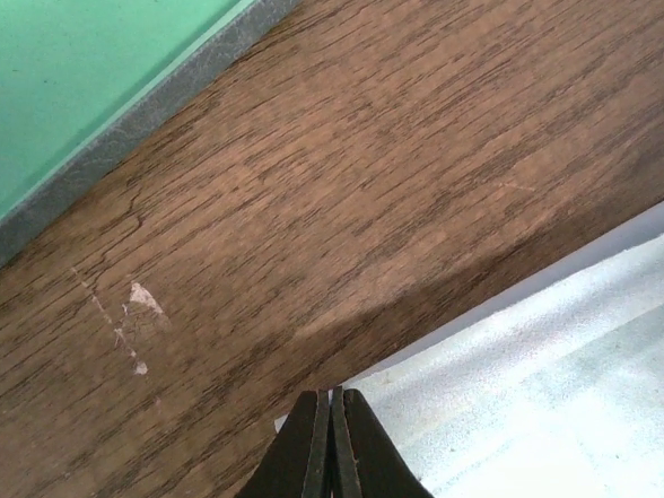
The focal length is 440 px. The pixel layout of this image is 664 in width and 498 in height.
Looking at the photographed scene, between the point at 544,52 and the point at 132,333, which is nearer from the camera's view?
the point at 132,333

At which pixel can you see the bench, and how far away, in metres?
(415, 149), 0.127 metres

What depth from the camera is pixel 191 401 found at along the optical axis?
0.112 metres

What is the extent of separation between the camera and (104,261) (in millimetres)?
114

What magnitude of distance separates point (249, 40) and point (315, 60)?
20 millimetres

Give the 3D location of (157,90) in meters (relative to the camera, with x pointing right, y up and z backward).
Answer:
(-0.041, 0.037, -0.104)

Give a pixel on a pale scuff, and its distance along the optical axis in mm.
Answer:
[141,296], 114 mm

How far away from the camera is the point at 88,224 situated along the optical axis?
4.51 inches

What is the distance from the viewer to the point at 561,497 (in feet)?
0.389

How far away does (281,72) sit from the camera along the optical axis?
12.6 centimetres

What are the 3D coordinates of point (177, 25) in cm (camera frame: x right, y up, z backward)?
(-4.3, 6.2, -12.1)

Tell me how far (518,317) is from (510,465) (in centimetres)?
4.0

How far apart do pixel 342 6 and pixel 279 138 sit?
4.5cm

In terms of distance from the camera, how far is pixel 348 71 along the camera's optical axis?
0.419 ft

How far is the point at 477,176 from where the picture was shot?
0.421ft

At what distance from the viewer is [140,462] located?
10.9cm

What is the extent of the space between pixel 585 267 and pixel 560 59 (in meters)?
0.064

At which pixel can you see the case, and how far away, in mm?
(66, 59), 117 mm
